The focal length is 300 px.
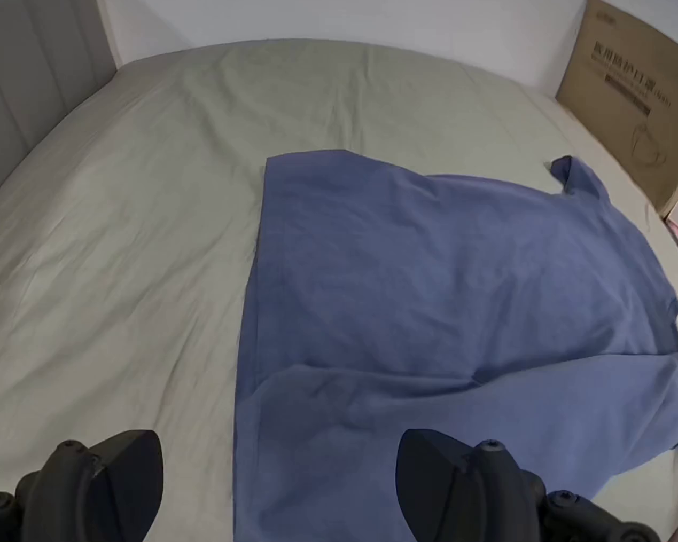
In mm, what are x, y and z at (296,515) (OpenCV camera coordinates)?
(-17, 135, 131)

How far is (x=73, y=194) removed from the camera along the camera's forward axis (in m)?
0.26

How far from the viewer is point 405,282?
0.24 meters

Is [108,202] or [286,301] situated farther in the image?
[108,202]

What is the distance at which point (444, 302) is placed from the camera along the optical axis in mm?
233

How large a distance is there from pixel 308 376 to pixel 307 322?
38 millimetres

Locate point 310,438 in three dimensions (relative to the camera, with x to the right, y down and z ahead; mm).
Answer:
(-14, 98, 160)

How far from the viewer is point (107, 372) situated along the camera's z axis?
157 mm

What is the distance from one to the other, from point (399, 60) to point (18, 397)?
0.91m

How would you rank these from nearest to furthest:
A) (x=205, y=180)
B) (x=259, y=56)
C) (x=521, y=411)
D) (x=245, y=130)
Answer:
(x=521, y=411) < (x=205, y=180) < (x=245, y=130) < (x=259, y=56)

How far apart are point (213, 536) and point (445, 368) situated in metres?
0.18

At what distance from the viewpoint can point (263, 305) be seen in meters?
0.21

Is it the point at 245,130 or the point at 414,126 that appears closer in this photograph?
the point at 245,130

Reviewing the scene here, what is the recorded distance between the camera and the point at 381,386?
0.611 ft

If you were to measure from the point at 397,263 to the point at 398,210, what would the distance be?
66 millimetres

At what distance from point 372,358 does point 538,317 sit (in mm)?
167

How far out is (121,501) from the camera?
0.168 feet

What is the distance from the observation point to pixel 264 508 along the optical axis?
130 millimetres

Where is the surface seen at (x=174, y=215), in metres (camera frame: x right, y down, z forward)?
(-0.148, -0.055, 0.249)

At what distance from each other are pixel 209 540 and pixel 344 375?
133 mm

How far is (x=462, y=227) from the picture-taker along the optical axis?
0.950ft

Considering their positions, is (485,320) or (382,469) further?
(485,320)

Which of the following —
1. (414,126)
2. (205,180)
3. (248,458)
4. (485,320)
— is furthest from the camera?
(414,126)
